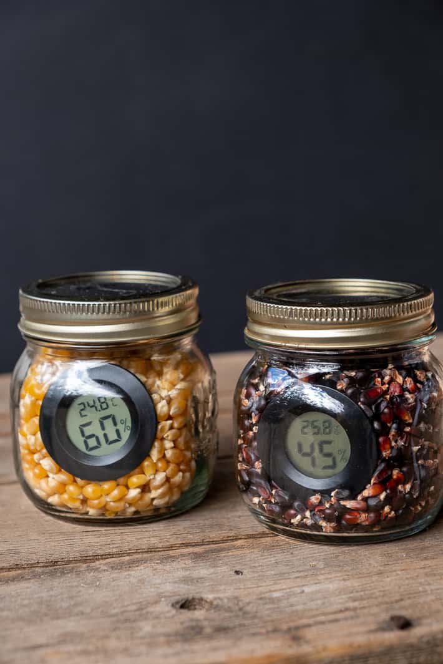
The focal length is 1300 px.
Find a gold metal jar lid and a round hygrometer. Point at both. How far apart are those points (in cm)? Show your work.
Gold metal jar lid: at (340, 313), depth ≈ 48.4 cm
Round hygrometer: at (316, 441), depth ≈ 49.1 cm
Difference across the image ≈ 4.9 cm
Depth difference = 49.1 - 48.4 = 0.7 cm
Total distance = sqrt(difference across the image^2 + depth difference^2) = sqrt(4.9^2 + 0.7^2) = 4.9 cm
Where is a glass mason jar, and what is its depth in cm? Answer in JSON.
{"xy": [113, 397], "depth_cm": 51.4}
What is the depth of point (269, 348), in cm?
50.6
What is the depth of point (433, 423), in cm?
50.2
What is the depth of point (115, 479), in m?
0.517
